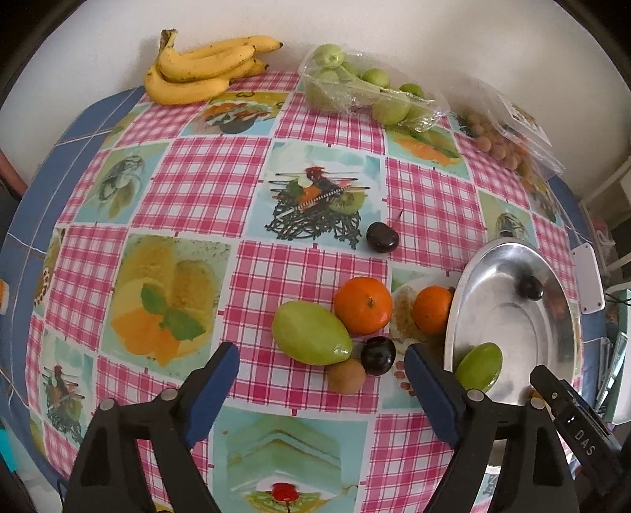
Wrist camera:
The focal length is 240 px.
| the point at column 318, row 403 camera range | 16.1 cm |
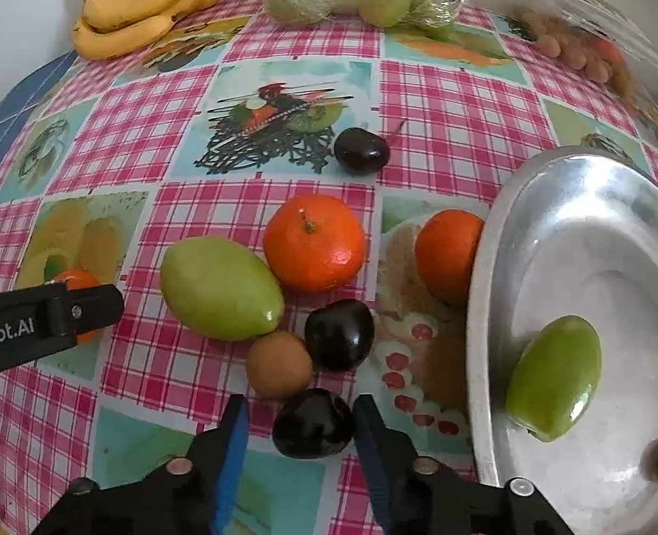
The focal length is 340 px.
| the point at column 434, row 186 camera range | 16.7 cm |
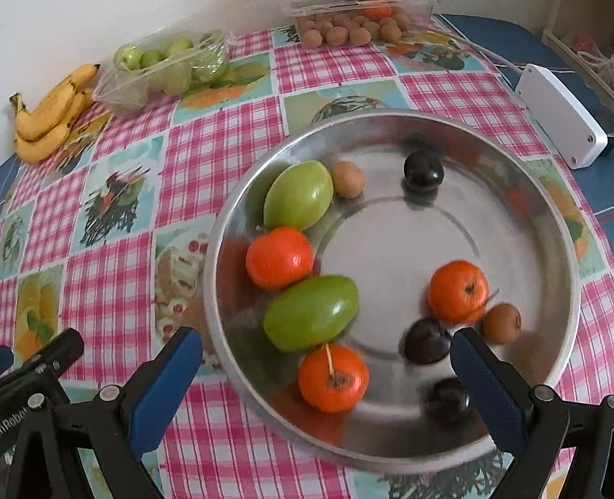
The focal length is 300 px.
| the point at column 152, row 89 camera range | 28.4 cm |
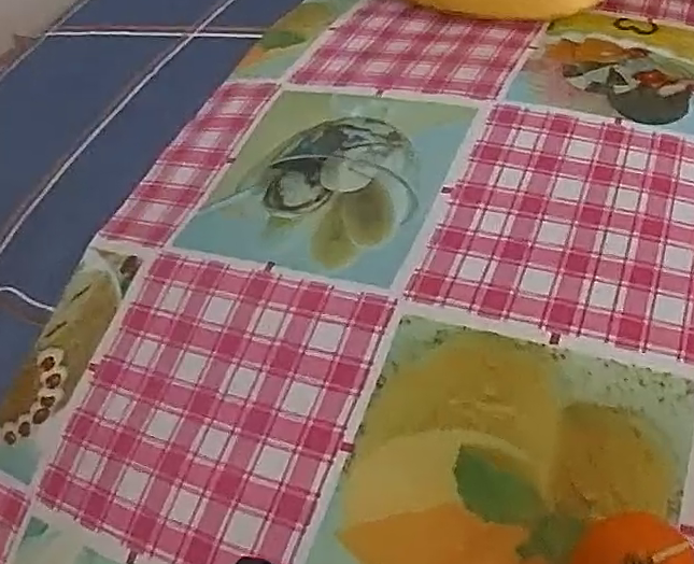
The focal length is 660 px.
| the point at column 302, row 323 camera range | 26.6 cm |
